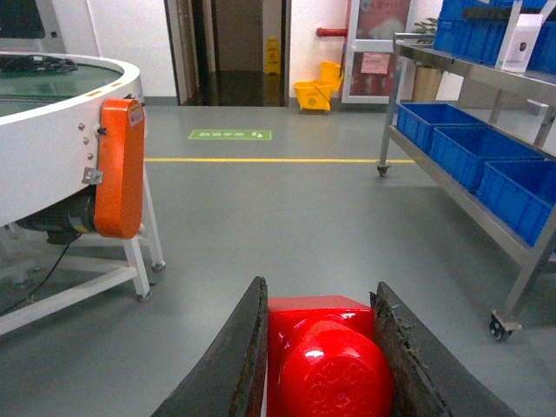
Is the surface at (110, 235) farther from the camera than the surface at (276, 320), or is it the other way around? surface at (110, 235)
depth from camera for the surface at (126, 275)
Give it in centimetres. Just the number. 138.1
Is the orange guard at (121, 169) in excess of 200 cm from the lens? no
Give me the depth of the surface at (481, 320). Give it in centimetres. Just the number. 142.9
